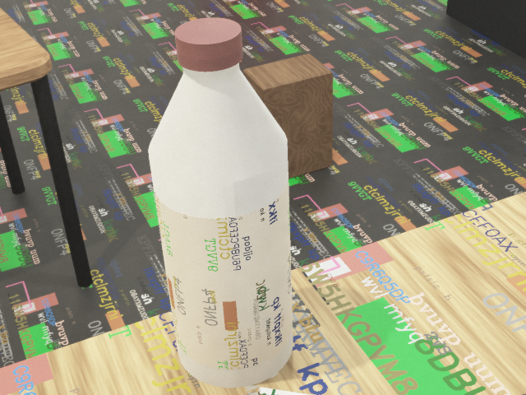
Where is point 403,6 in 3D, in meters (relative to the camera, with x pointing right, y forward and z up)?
(0.454, 2.529, 0.612)

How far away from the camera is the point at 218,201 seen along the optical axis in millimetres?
365

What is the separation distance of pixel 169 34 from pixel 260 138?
6.998ft

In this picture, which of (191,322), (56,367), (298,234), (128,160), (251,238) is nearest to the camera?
(251,238)

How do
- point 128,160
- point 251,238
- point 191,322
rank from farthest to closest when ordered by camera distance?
point 128,160 → point 191,322 → point 251,238

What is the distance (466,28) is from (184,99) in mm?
2164

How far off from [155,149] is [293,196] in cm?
132.1

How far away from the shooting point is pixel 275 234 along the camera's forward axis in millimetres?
392

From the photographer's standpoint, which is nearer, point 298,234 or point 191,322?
point 191,322

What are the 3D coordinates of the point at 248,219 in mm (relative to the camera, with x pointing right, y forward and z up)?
(-7, 374, -10)

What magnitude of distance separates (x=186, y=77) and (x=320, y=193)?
4.414 feet

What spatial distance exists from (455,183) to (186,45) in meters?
1.432

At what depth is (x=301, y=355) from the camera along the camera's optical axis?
455mm

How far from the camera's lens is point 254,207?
373 millimetres

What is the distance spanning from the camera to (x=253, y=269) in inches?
15.47

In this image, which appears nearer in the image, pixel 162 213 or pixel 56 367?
pixel 162 213

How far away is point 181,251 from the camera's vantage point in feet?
1.280

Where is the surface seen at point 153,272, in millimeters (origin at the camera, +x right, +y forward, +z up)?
(-210, 1502, -144)

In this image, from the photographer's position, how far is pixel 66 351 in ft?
1.529

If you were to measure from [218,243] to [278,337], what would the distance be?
3.23 inches

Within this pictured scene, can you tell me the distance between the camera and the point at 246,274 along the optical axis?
15.47 inches

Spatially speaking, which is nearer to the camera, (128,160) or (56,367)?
(56,367)

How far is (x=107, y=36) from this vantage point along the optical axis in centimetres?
243.6
